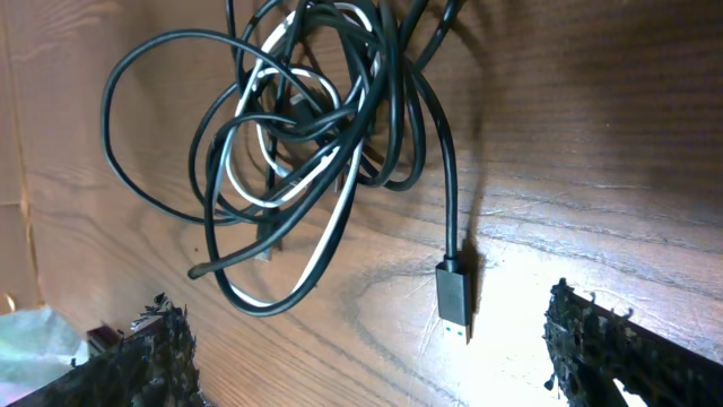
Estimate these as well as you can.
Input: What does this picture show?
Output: A tangle of black and white cables lies on a wooden surface, with a USB plug sticking out towards the gripper.
Input: Robot self-check: advance 0.04 meters in gripper direction; still short of the black plug @ (453, 296)? (Y/N)
Output: Y.
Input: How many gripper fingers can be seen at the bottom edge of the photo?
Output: Two
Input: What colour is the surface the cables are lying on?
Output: Brown
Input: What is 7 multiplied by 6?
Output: 7 multiplied by 6 is 42.
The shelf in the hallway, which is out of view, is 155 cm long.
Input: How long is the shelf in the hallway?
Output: The shelf in the hallway is 155 cm long.
Input: Please say if the black plug @ (453, 296) is on the left or right of the tool.
Output: For the black plug @ (453, 296), it's right.
